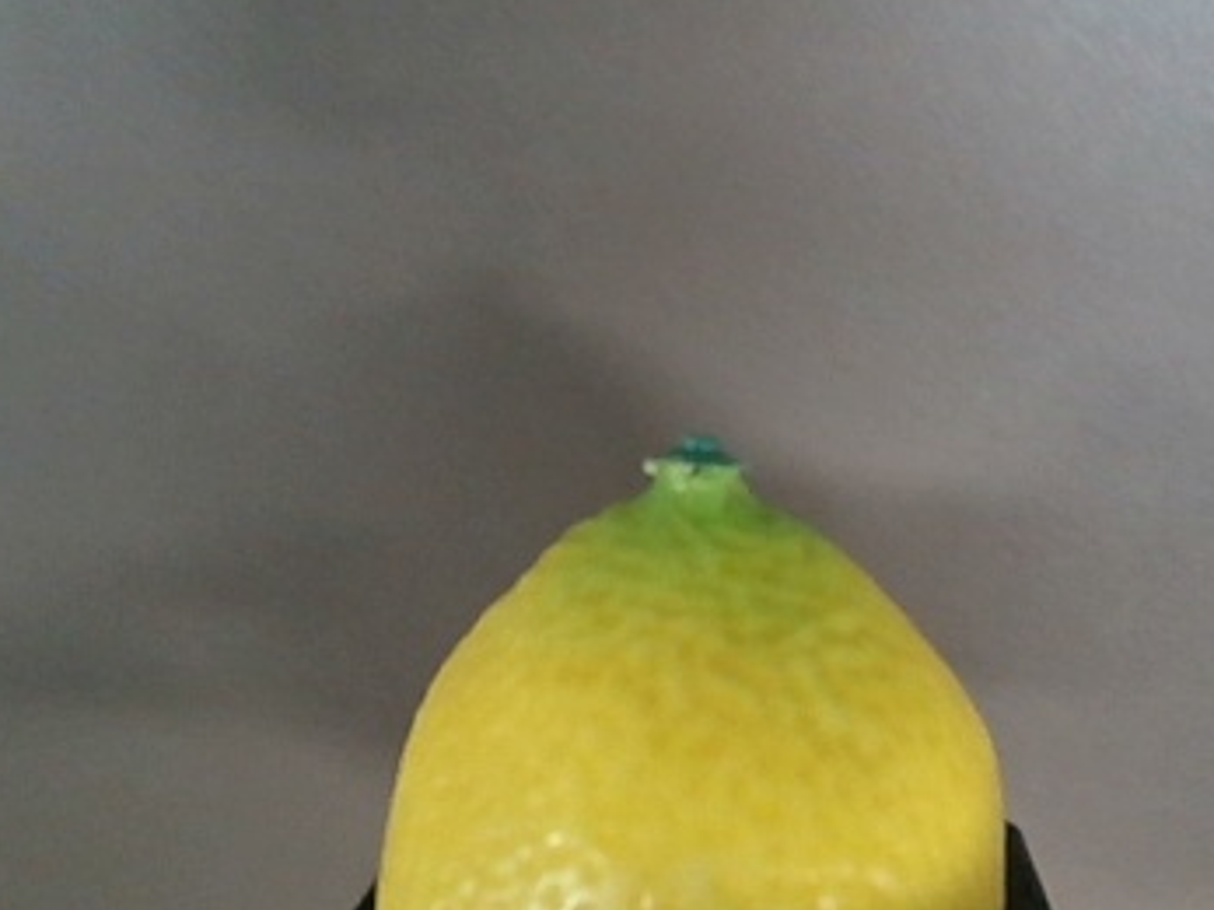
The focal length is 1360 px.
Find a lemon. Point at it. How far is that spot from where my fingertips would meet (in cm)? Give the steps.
Where the fingertips would meet: pixel (713, 880), depth ~ 16.4 cm
Lemon: pixel (690, 897), depth ~ 10.5 cm
Ahead = object depth - fingertip depth = 10.5 - 16.4 = -5.9 cm
Right of the fingertips ~ 0.2 cm
Down from the fingertips ~ -2.0 cm
Distance = sqrt(ahead**2 + right**2 + down**2) = sqrt((-5.9)**2 + 0.2**2 + (-2.0)**2) = 6.2 cm
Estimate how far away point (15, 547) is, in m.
0.22
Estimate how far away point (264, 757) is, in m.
0.23
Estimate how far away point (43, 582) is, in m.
0.22
